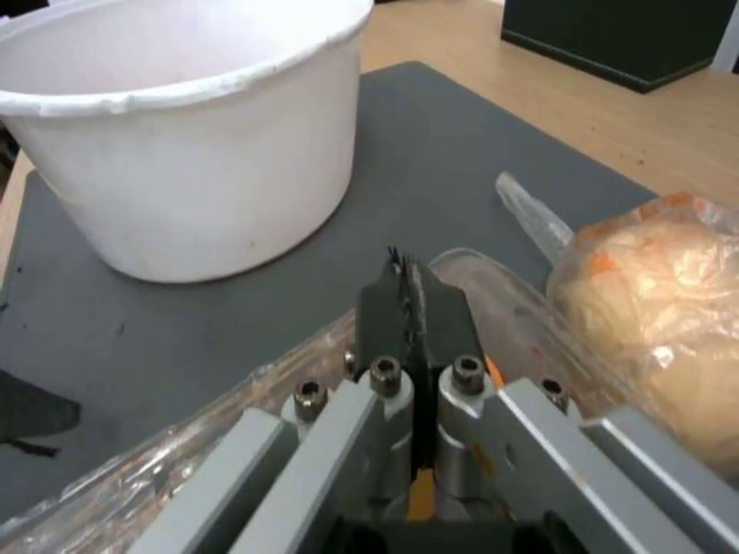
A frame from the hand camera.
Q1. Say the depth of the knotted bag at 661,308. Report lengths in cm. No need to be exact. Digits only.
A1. 14

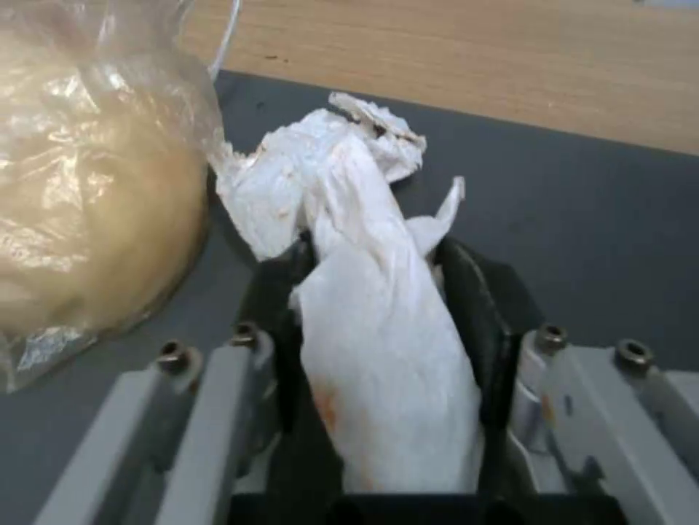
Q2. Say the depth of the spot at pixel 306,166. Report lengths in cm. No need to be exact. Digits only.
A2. 14

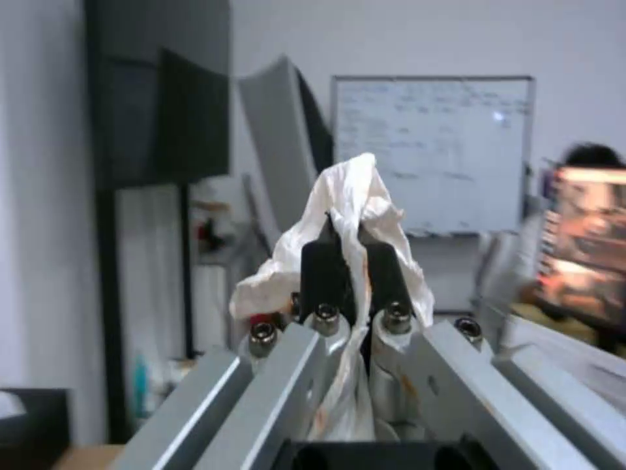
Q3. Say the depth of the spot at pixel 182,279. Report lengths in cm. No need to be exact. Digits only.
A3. 134

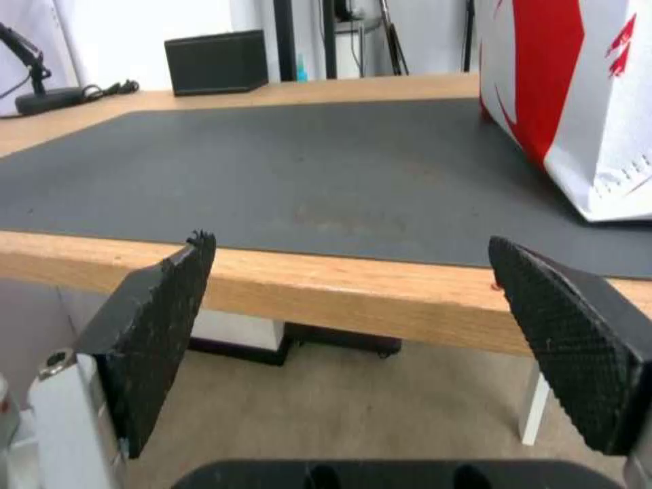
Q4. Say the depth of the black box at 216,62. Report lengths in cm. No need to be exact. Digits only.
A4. 74

